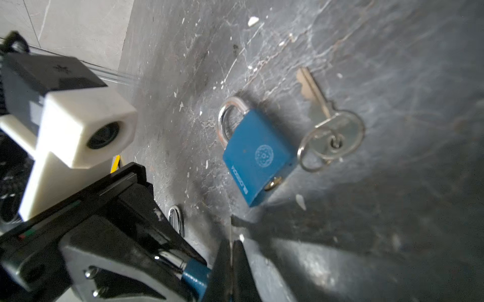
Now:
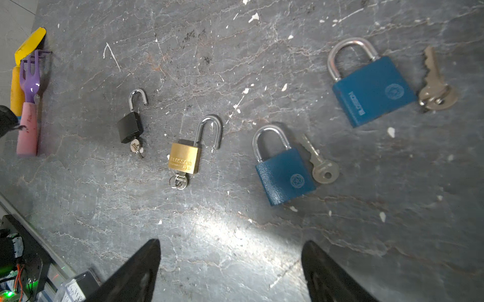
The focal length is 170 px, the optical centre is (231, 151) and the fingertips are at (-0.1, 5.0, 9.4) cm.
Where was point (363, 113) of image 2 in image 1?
[247, 191]
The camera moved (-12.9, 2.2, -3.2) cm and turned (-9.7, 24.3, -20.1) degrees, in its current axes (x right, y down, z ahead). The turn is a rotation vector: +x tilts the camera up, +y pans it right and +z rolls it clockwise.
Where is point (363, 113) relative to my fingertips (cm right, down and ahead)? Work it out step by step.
In image 1: (247, 191)
Lens distortion: small
With the camera's turn undone = (247, 191) rotated by (9.7, -24.3, 20.1) degrees = (164, 153)
Disparity in x = 164 - 363 = -199 px
Pixels from centre = 164 - 231 = -67 px
Depth = (focal length × move right - pixels from centre × move ahead) / disparity = (170 × (-12.9) - (-67) × (-3.2)) / (-199) = (-2193 - 214.4) / (-199) = -2407.4 / (-199) = 12.1 cm
Right of the camera = (x - centre x) × depth / focal length = (363 - 231) × 12.1 / 170 = 9.4 cm
Down from the camera = (y - centre y) × depth / focal length = (113 - 151) × 12.1 / 170 = -2.7 cm
Offset = (right, down, depth) - fingertips = (9.4, -2.7, 12.1) - (-0.1, 5.0, 9.4) = (9.5, -7.7, 2.7) cm
Is that point where the fingertips would close? no
